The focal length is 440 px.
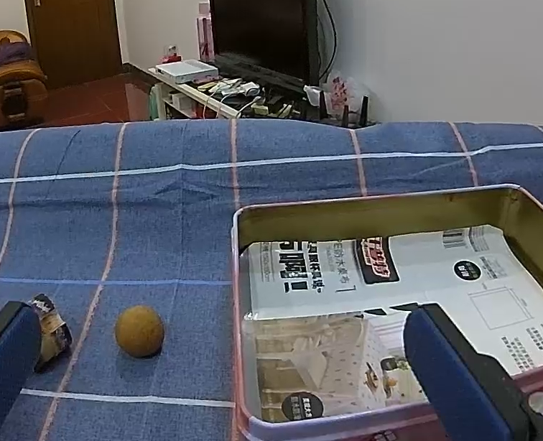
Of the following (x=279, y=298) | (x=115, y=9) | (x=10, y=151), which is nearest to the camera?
(x=279, y=298)

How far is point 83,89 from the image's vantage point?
3.77m

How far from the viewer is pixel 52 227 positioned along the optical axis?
30.1 cm

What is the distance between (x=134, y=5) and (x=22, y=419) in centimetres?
401.3

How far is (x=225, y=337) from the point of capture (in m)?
0.24

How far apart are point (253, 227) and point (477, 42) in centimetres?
110.0

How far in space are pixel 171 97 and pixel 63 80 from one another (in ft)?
7.64

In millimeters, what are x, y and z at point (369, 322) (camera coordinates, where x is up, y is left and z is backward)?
(-58, -56, -242)

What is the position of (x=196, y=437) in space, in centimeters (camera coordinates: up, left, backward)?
(-9.9, 3.1, -18.1)

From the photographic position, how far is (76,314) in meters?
0.24

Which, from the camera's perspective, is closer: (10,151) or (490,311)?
(490,311)

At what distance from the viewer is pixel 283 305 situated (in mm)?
255

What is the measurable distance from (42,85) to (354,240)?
3216 millimetres

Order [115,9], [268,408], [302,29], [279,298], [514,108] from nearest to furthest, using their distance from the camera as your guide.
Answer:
[268,408]
[279,298]
[514,108]
[302,29]
[115,9]

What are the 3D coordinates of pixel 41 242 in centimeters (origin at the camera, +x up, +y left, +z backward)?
(-1.9, 16.9, -29.5)

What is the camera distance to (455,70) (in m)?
1.16

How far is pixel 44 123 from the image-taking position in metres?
2.95

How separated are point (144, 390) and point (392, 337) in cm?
13.3

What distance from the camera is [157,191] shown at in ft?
1.01

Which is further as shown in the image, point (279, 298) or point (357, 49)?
point (357, 49)

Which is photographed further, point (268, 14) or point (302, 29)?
point (268, 14)

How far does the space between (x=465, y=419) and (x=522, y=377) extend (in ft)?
0.31

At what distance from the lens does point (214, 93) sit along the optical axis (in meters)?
1.80
